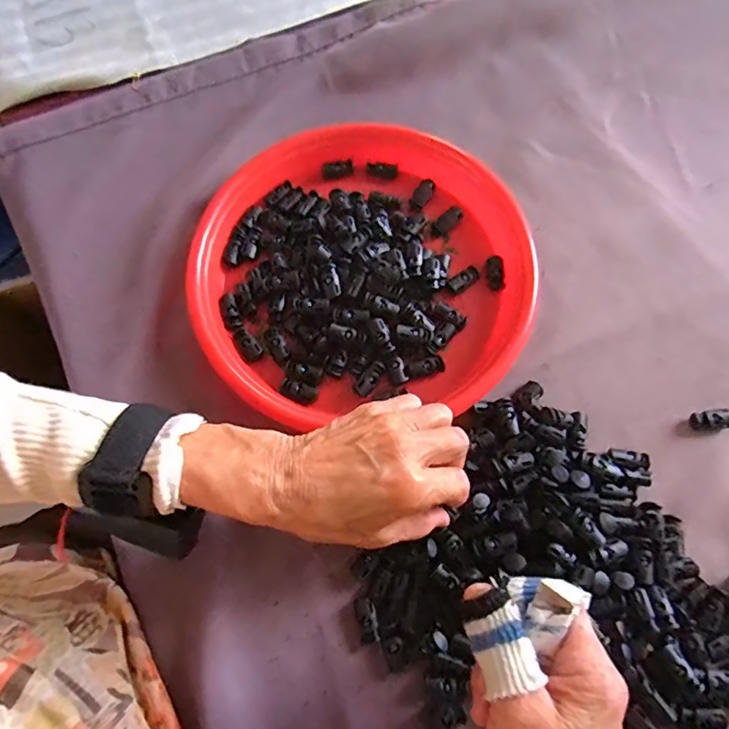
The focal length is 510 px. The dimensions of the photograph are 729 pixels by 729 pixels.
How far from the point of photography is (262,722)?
31.2 centimetres

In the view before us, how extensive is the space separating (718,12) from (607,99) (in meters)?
0.147

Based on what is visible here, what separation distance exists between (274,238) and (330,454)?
0.207m

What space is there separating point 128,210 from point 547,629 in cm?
41.6

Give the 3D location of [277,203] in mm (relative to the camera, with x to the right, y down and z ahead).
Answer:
(-72, -133, 424)

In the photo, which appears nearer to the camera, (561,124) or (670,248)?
(670,248)

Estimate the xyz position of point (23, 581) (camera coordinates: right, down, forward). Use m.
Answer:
(-0.220, 0.140, 0.331)

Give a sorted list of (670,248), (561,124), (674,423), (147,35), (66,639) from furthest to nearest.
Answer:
(147,35)
(561,124)
(670,248)
(674,423)
(66,639)

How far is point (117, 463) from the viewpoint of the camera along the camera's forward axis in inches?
10.00

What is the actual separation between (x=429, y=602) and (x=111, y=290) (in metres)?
0.331

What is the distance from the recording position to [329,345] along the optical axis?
0.375 metres

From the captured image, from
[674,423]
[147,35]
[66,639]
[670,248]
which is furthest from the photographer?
[147,35]

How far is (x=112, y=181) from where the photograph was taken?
1.399 feet

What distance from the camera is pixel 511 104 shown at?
18.15 inches

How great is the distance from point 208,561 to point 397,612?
130 millimetres

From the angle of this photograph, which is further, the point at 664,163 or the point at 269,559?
the point at 664,163

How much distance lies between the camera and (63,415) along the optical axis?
0.870ft

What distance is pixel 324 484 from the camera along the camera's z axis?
0.879 ft

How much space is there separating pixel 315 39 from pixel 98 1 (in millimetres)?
235

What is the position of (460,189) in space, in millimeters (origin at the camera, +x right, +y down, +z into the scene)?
(79, -144, 422)

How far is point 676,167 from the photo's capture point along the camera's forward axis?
441mm

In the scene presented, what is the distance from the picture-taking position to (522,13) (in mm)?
469

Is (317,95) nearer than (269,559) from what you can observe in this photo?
No
